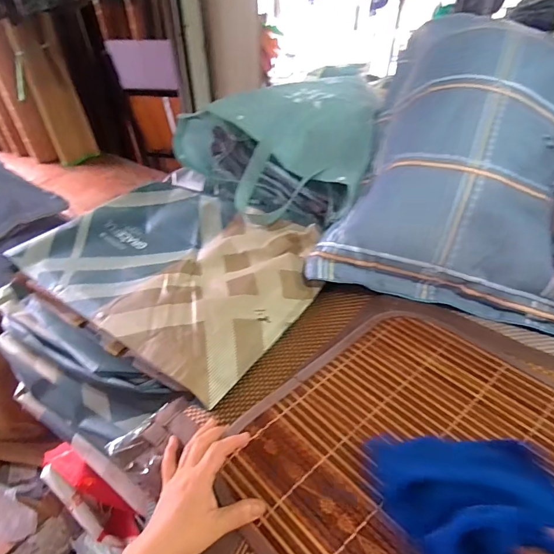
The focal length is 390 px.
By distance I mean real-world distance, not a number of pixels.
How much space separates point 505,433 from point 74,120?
1.94 m

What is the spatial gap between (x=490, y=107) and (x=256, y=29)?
0.71m

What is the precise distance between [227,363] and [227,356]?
0.033 ft

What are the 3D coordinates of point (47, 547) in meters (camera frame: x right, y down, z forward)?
(-0.710, 0.836, 1.043)

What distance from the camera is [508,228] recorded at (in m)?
0.61

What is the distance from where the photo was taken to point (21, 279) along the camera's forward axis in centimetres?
74.9

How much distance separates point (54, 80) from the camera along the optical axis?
5.403 ft

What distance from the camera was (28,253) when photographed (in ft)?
2.35

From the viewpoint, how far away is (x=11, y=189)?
104.0cm

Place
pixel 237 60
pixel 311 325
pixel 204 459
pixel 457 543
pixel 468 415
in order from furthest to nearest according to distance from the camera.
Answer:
pixel 237 60 → pixel 311 325 → pixel 468 415 → pixel 204 459 → pixel 457 543

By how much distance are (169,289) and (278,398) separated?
262 millimetres

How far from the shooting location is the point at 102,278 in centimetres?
68.4

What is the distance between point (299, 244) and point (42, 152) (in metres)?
1.69

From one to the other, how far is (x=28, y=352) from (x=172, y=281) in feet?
0.98

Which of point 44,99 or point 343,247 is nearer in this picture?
point 343,247

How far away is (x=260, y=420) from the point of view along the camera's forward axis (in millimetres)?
455

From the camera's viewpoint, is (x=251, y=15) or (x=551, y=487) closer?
(x=551, y=487)

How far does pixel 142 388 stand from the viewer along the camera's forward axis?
0.53m

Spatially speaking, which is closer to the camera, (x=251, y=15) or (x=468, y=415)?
(x=468, y=415)

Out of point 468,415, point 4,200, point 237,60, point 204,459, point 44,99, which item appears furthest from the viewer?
point 44,99

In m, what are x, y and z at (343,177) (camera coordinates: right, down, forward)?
(0.105, -0.163, 0.711)

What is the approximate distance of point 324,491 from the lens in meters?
0.40

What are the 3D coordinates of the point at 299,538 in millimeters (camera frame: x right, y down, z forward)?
(19, 255, 365)
